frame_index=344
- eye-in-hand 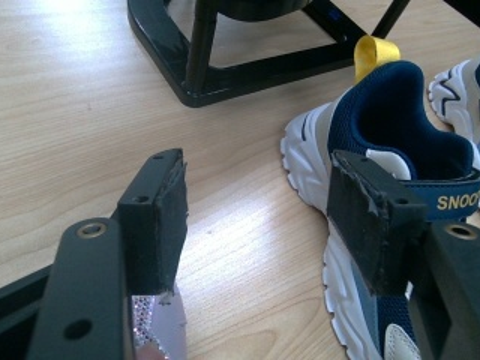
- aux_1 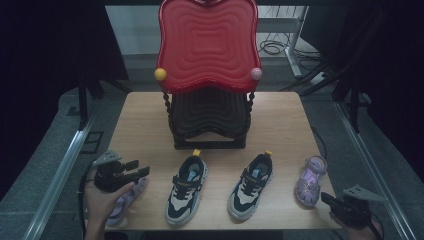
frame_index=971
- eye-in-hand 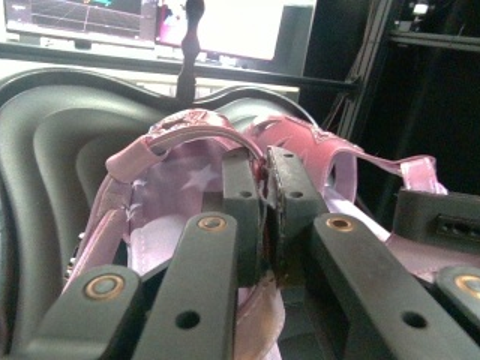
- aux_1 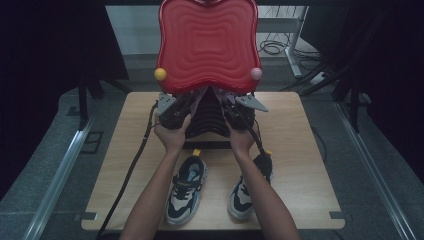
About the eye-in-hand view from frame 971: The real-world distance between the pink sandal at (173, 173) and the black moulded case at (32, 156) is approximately 10.5 centimeters.
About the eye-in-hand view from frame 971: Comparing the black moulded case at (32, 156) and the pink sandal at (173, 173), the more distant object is the black moulded case.
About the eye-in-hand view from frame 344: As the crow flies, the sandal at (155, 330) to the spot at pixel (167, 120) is 17.0 centimeters.
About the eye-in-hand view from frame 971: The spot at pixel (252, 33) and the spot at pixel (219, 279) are 171.4 centimeters apart.
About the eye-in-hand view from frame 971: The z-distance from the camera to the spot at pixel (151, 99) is 25.4 centimeters.
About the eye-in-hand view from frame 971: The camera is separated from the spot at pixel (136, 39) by 148.4 centimeters.
